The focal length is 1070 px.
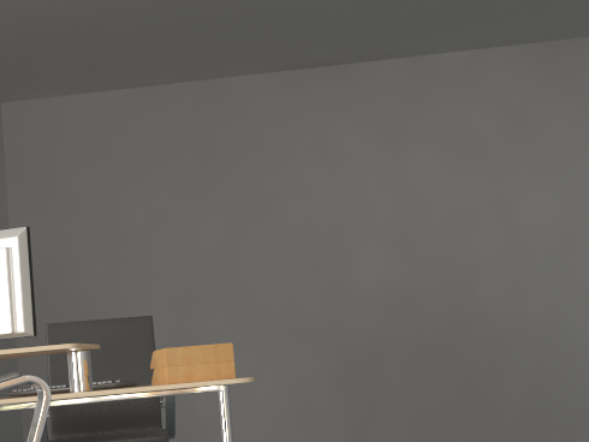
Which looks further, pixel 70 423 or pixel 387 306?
pixel 387 306

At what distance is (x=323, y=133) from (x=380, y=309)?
1.38 meters

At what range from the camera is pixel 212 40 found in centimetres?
724

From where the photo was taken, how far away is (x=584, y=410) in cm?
768

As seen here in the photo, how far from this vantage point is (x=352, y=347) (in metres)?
7.84

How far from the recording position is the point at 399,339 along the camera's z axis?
783cm

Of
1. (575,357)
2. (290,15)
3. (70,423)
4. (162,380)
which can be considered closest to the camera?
(162,380)

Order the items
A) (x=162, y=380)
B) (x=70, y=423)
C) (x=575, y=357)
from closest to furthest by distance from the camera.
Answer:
1. (x=162, y=380)
2. (x=70, y=423)
3. (x=575, y=357)

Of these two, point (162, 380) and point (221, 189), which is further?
point (221, 189)

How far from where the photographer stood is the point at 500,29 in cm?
763

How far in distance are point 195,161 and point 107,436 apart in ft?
13.5

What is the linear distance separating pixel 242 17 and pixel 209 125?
1.45 metres

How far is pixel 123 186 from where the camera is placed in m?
8.12

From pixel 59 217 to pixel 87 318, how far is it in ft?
2.64

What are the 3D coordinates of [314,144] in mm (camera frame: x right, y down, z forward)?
(148, -572, 8064)

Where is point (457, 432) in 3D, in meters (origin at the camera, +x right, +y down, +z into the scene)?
(1.18, 1.54, 7.71)

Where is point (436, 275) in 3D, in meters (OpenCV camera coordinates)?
(1.05, 0.40, 7.87)

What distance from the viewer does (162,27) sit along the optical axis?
6.87 meters

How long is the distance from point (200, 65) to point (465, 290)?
254 cm

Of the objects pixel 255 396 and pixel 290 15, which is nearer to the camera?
pixel 290 15

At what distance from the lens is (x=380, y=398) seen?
25.5 feet

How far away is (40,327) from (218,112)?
2.12 m

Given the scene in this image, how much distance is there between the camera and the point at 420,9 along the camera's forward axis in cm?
702
